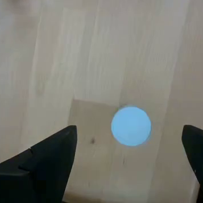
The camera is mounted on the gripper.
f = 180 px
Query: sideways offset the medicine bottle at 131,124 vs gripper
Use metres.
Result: 0.003 m right
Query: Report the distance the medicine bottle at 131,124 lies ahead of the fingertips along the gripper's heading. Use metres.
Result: 0.012 m
